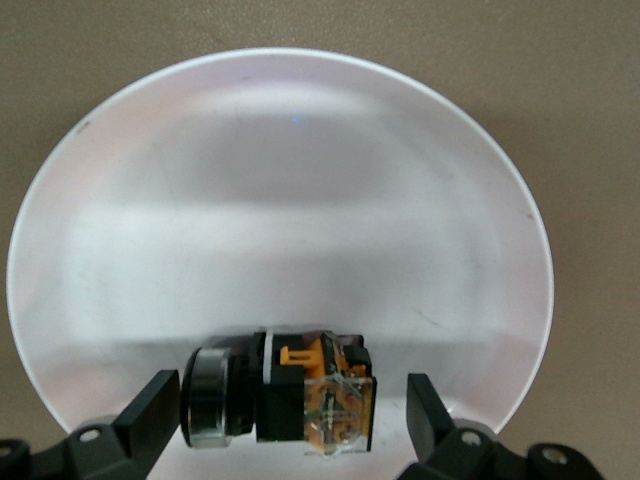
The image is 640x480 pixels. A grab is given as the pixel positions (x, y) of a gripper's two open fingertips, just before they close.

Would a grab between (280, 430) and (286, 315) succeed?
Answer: Yes

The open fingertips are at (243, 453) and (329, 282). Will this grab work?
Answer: Yes

